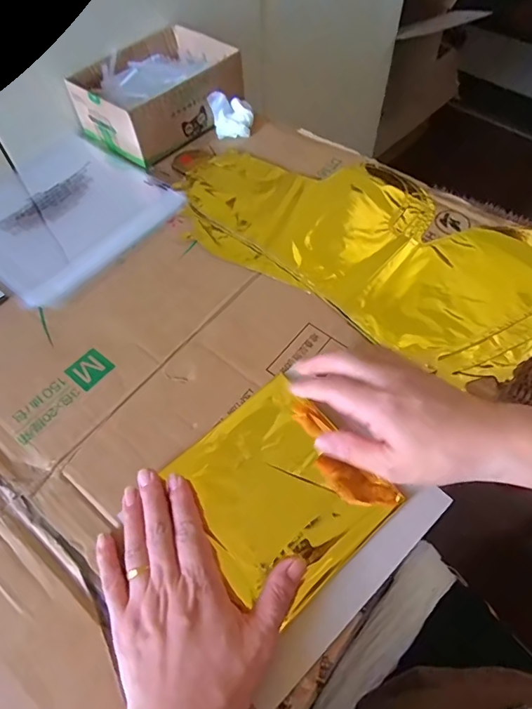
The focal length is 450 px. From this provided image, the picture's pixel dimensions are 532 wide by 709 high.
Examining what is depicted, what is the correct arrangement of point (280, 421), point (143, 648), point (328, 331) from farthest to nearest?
point (328, 331)
point (280, 421)
point (143, 648)

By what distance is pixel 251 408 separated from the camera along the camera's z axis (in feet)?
1.226

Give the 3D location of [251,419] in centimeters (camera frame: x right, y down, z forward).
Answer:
(-1.2, 5.3, 36.8)

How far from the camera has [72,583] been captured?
318mm

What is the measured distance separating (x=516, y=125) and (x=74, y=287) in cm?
207.3

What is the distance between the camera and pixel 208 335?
1.369 ft

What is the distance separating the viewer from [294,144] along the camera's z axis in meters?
0.585

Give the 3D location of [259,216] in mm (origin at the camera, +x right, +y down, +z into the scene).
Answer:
(-7, -154, 501)

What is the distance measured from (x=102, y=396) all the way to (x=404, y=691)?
1.151ft

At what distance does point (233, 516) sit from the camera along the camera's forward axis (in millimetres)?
330

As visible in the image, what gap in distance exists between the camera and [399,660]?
0.452 meters

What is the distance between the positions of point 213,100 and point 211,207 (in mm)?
167

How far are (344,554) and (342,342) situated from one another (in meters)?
0.180

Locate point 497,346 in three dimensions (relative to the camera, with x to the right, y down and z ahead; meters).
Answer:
(0.214, -0.007, 0.413)

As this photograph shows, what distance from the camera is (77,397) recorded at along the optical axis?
0.391 m

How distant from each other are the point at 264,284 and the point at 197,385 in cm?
12.4

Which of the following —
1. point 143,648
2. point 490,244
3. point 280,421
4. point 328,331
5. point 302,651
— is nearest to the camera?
point 143,648

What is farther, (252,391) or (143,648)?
(252,391)

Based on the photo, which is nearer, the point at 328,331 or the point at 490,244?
the point at 328,331

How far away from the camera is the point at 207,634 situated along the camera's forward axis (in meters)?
0.265

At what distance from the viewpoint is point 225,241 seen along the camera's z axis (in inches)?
19.01

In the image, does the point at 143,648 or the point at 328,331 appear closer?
the point at 143,648

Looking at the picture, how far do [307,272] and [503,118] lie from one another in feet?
6.340
